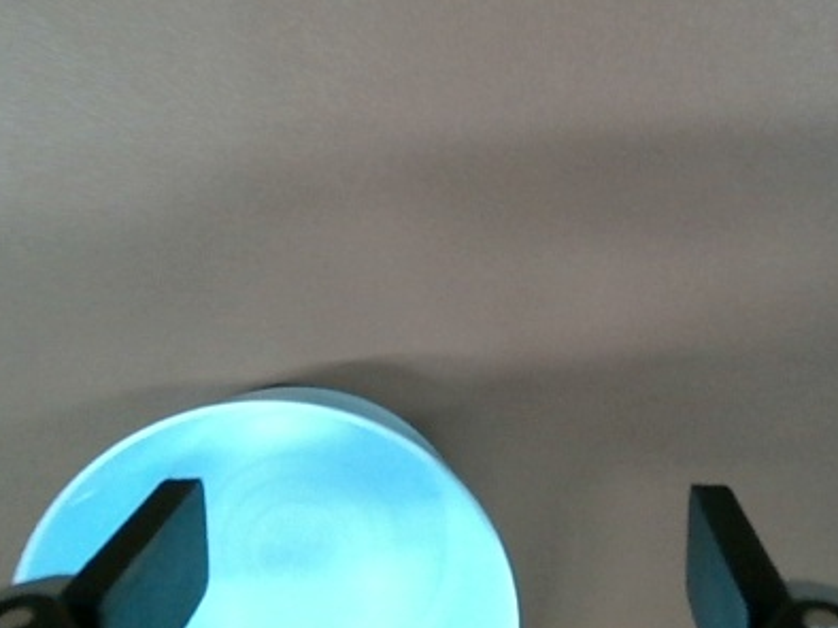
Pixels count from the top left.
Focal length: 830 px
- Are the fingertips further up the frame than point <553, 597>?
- Yep
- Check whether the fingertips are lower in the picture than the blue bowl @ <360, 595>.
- Nope
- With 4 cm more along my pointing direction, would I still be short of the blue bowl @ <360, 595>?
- Yep
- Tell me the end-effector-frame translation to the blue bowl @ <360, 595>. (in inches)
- 1.2 in to the left, 2.4 in down, 2.6 in forward
